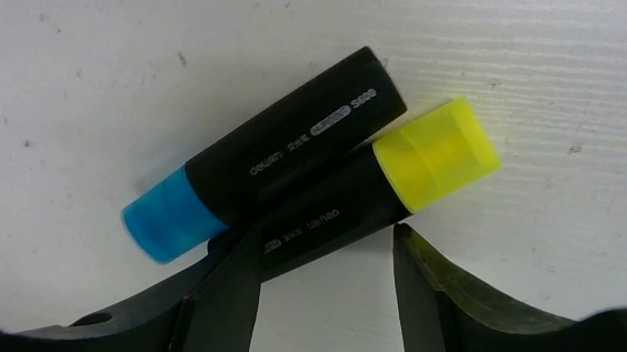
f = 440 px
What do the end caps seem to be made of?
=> Smooth, shiny plastic
What is the depth gap between the gripper fingertips and the yellow cap @ [430, 158], along the approach direction only in centimeters?
=> 1.0 cm
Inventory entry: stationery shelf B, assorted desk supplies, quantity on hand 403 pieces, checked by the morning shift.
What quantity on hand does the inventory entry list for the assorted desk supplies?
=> The entry lists 403 pieces on hand.
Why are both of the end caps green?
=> They aren't; one is blue, one yellow.
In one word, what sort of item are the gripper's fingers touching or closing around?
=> Highlighter
Which way is the blue cap @ [172, 217] from the fingertips, left or right, and how far in centimeters?
=> 5.3 cm to the left
